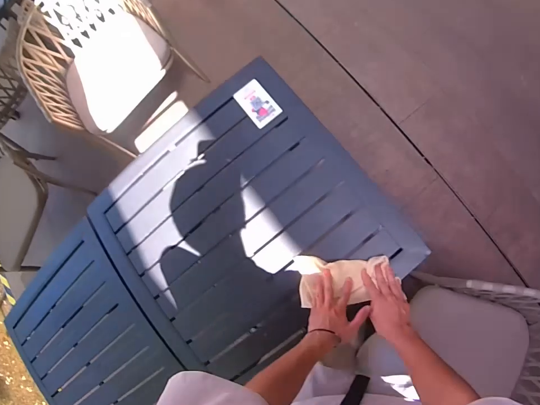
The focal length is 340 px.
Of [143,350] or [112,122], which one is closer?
[143,350]

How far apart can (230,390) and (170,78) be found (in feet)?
5.657

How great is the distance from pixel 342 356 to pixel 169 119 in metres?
1.373

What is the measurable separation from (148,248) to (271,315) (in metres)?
0.358

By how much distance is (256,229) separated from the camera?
80.6 centimetres

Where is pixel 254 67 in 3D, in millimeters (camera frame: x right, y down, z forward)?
(-50, -352, 860)

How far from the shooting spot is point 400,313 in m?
0.626

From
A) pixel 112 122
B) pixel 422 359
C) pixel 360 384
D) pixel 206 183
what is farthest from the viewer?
pixel 112 122

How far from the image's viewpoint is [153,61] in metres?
1.253

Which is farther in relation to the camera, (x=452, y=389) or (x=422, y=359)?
(x=422, y=359)

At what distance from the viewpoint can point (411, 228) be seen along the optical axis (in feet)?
2.445

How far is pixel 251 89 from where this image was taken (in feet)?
2.774

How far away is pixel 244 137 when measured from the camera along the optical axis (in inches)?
32.85

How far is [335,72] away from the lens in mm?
1630

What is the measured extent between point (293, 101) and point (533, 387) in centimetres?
123.9

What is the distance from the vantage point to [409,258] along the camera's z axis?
0.738 m

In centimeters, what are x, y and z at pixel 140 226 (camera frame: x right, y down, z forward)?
(-34.4, 6.8, 86.3)

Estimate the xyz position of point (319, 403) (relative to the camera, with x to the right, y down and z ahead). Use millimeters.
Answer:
(74, 380, 561)

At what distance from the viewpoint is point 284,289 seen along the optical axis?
0.777m

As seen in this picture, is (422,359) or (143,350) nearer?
(422,359)

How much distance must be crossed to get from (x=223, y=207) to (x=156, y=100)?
4.096ft

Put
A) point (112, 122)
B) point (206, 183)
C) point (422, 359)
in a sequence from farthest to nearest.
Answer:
point (112, 122), point (206, 183), point (422, 359)

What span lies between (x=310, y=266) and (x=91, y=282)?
645mm
